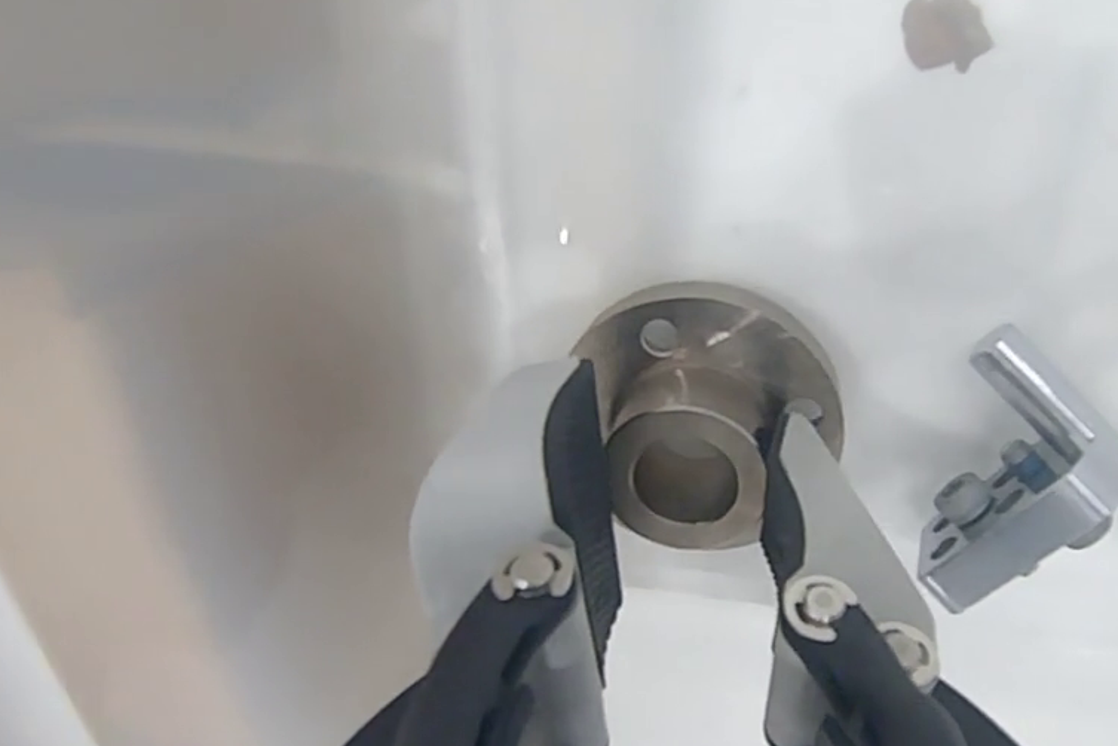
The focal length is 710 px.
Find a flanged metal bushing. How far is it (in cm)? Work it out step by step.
Pixel: (731, 341)
Edges: (683, 284), (748, 538)
Size in pixels = sqrt((748 - 683)^2 + (538 - 284)^2) = 262 px
True size: about 4.8 cm
Distance from the camera = focal length * true size / size in pixels = 710 * 4.8 / 262 = 13.0 cm
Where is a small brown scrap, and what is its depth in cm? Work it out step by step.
Pixel: (940, 30)
Edges: (905, 43), (984, 22)
Size in pixels = sqrt((984 - 905)^2 + (43 - 22)^2) = 82 px
True size: about 1.2 cm
Distance from the camera = focal length * true size / size in pixels = 710 * 1.2 / 82 = 10.4 cm
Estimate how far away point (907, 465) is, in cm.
14.1
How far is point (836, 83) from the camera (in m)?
0.110
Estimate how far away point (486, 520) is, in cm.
10.5
